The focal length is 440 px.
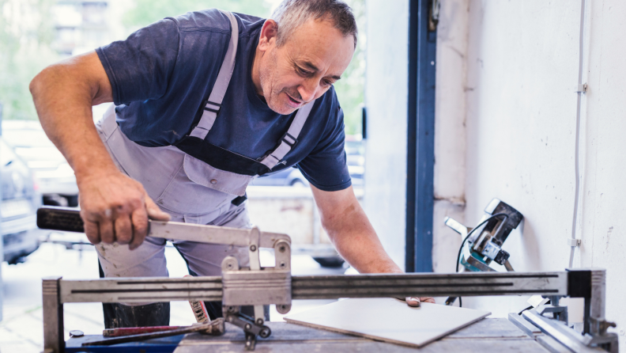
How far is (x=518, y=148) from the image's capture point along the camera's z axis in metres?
1.49

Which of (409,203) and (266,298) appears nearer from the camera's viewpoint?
(266,298)

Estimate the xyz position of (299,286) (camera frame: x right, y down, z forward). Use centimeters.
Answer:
(-3, 20, 81)

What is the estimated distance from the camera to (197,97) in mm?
1131

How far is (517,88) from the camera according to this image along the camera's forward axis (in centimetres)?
151

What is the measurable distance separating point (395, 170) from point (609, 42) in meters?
1.28

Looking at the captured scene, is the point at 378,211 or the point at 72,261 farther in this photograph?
the point at 72,261

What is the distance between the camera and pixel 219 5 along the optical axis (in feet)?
23.4

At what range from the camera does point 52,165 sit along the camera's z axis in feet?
18.3

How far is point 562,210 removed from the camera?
122cm

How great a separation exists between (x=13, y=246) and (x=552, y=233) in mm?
3557

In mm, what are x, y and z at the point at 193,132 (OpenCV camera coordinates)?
(-317, -116, 1161)

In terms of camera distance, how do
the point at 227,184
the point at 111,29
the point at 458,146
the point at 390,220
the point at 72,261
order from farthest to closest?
the point at 111,29 > the point at 72,261 > the point at 390,220 > the point at 458,146 > the point at 227,184

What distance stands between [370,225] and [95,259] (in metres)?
3.89

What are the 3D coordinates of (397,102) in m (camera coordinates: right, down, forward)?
(0.42, -0.37, 2.18)

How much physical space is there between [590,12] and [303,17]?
705mm

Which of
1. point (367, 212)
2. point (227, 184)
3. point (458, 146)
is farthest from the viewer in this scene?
point (367, 212)

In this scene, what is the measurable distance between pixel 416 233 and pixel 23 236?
2.99 m

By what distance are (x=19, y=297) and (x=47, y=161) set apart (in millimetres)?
2985

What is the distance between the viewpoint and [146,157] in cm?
129

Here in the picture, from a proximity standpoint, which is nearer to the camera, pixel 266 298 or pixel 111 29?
pixel 266 298

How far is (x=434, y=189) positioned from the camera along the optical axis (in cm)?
202

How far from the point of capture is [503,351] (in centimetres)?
79
